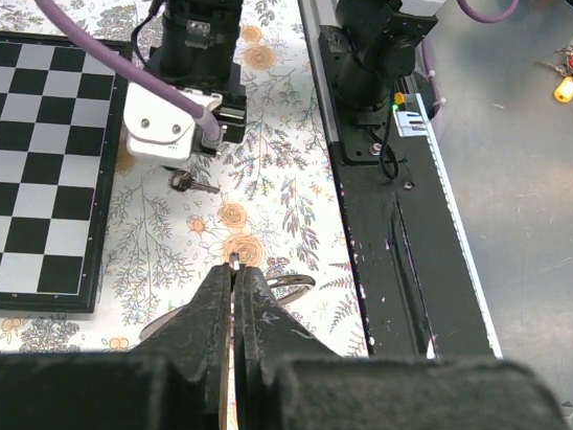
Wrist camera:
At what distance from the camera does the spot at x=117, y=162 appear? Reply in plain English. Along the camera's viewing axis, the spot at x=117, y=162 is 46.2 centimetres out.
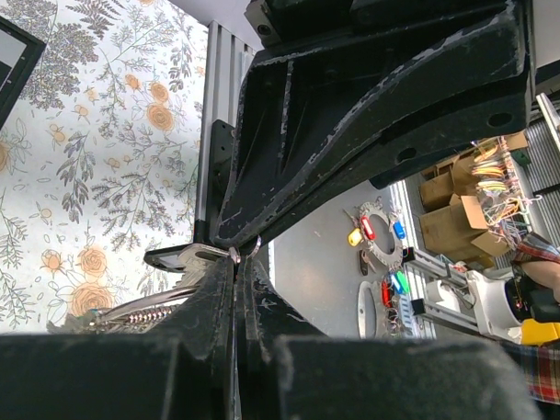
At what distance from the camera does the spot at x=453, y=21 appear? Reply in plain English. Along the camera's viewing axis, the spot at x=453, y=21 is 12.7 centimetres out.
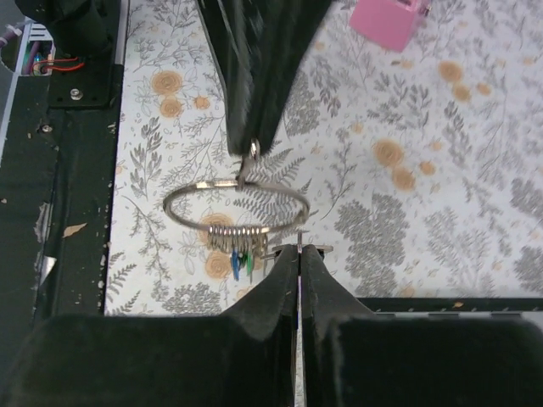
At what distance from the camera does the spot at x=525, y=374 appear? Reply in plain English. Along the camera's viewing axis, the spot at x=525, y=374 is 2.8 centimetres out.
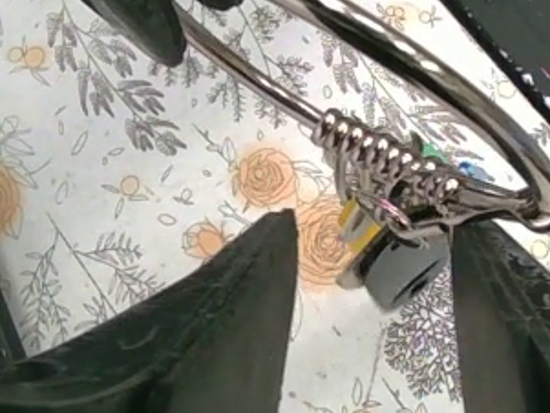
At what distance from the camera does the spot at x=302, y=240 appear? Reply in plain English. Along the camera's viewing axis, the spot at x=302, y=240 is 34.9 centimetres out.
